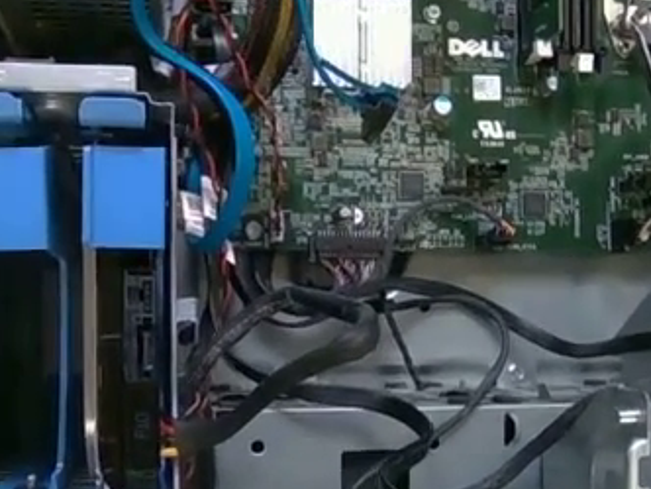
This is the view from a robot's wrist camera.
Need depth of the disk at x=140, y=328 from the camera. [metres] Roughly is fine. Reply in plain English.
The disk at x=140, y=328 sits 0.20 metres from the camera.
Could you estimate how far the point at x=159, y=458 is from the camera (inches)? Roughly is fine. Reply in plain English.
The point at x=159, y=458 is at a depth of 7 inches.
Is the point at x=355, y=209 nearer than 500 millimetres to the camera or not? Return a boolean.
True
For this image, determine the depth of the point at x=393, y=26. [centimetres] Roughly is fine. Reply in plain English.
The point at x=393, y=26 sits 36 centimetres from the camera.
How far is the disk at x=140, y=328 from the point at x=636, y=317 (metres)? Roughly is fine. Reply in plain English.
The actual distance between the disk at x=140, y=328 and the point at x=636, y=317 is close to 0.22 metres.
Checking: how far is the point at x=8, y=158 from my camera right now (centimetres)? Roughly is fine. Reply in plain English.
The point at x=8, y=158 appears at a camera distance of 19 centimetres.
